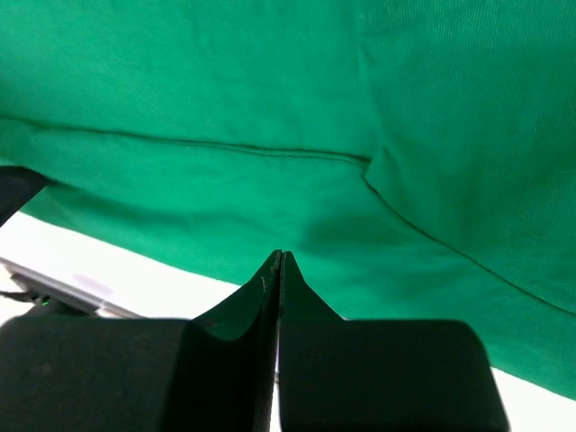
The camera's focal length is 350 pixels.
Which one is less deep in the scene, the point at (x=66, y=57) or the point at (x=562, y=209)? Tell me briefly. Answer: The point at (x=562, y=209) is nearer the lens.
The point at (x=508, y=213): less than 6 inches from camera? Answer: Yes.
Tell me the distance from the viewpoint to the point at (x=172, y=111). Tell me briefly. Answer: Looks like 6.1 inches.
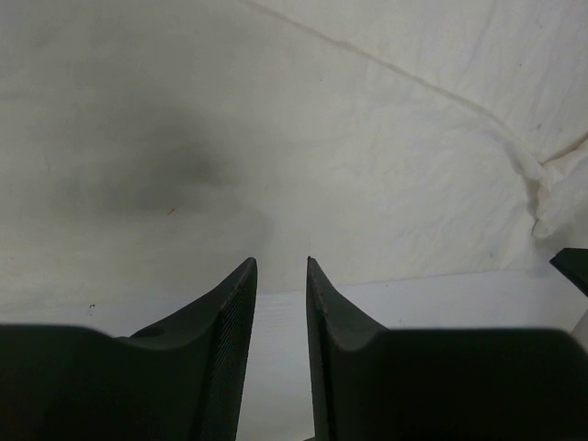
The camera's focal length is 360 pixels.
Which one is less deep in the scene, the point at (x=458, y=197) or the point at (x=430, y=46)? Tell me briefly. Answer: The point at (x=430, y=46) is nearer the lens.
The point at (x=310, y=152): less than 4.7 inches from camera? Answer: No.
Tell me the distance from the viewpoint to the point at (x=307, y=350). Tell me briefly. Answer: Looks like 10.2 inches.
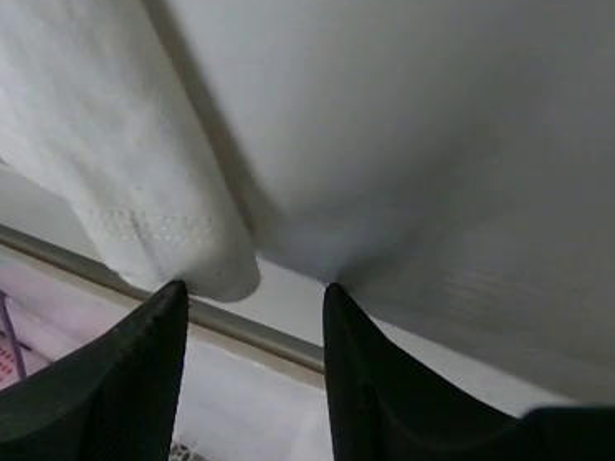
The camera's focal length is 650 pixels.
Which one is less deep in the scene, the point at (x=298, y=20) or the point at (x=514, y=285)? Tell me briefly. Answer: The point at (x=298, y=20) is nearer the lens.
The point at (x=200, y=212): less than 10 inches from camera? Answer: Yes.
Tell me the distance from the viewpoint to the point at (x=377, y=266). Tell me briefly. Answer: Looks like 5.0 inches.
